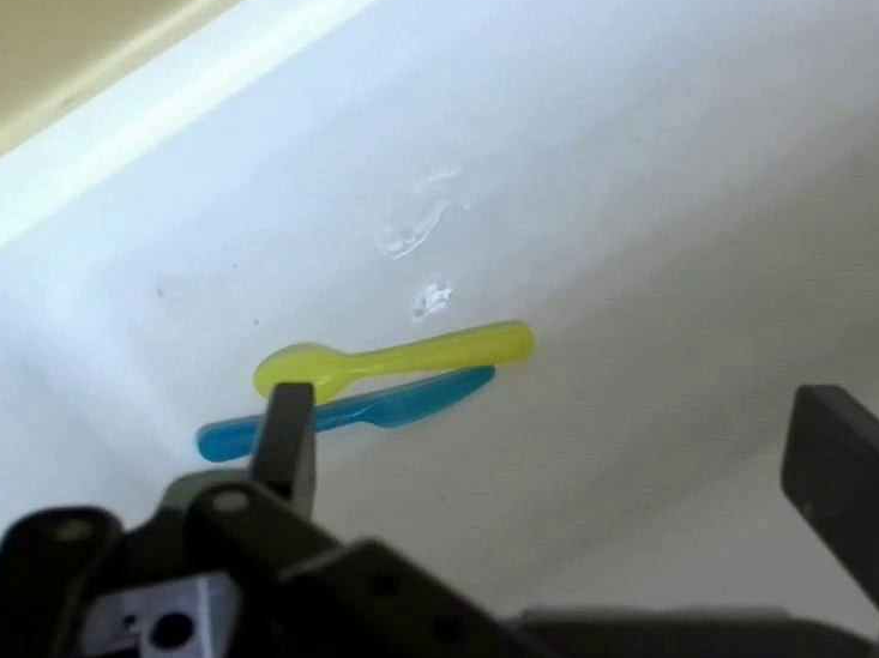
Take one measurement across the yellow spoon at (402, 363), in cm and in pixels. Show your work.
True span ≈ 15.9 cm
Endpoints: (253, 380), (532, 349)
Span in the image = √((532 - 253)² + (380 - 349)²) = 281 px
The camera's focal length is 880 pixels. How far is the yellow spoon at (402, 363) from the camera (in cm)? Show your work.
Distance = focal length × true span / span in the image = 880 × 15.9 / 281 = 49.8 cm
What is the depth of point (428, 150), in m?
0.45
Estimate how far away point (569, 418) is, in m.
0.53
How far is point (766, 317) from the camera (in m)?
0.52
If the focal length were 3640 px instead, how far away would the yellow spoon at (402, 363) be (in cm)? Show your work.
Distance = focal length × true span / span in the image = 3640 × 15.9 / 281 = 206.0 cm
